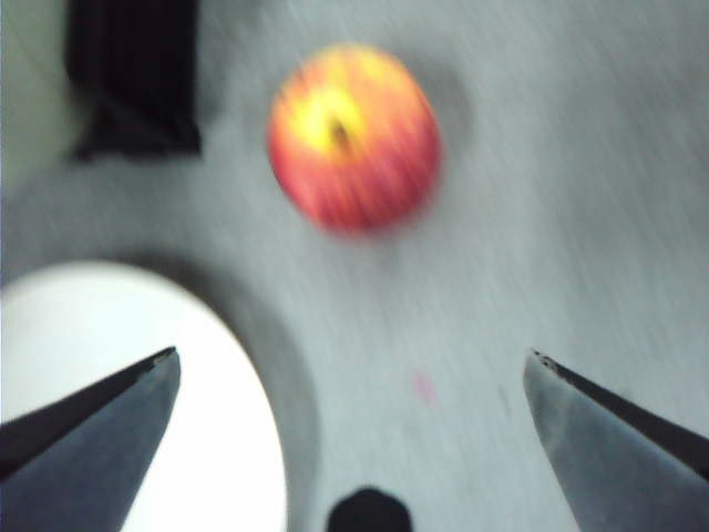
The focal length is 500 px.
The photo places the spot at pixel 615,203 at a depth of 234 mm.
The distance from the camera to the spot at pixel 185,196 is 276 mm.
From the lens, the apple at 355,136 is about 194 mm away.
The spot at pixel 574,17 appears at a camera distance of 247 mm.
Of the spot at pixel 393,211 and the spot at pixel 349,339, the lower depth value goes to the spot at pixel 393,211.
The vector from the spot at pixel 349,339 to the apple at 355,136 has a length of 104 mm.
Between the spot at pixel 177,413 and the spot at pixel 112,410, the object deeper in the scene is the spot at pixel 177,413.
